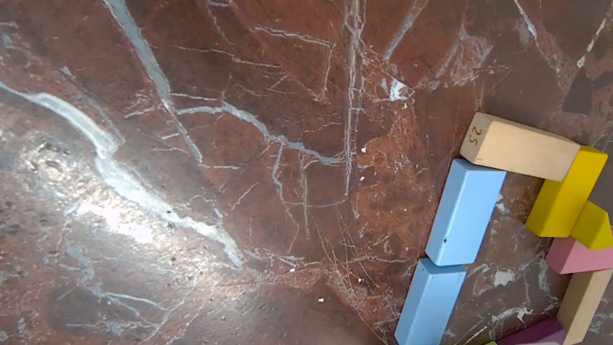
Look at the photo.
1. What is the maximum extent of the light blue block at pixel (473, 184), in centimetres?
6.1 centimetres
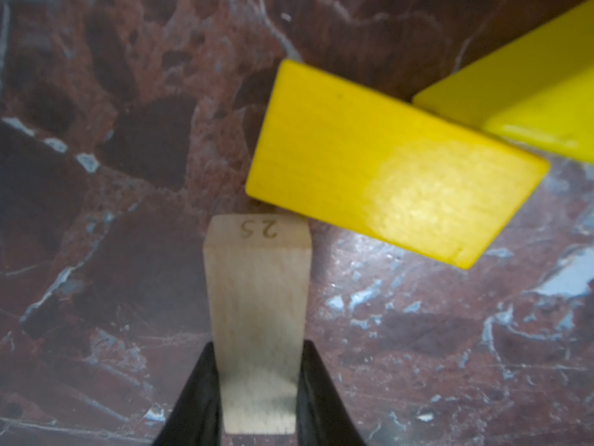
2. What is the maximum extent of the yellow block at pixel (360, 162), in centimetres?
5.9 centimetres
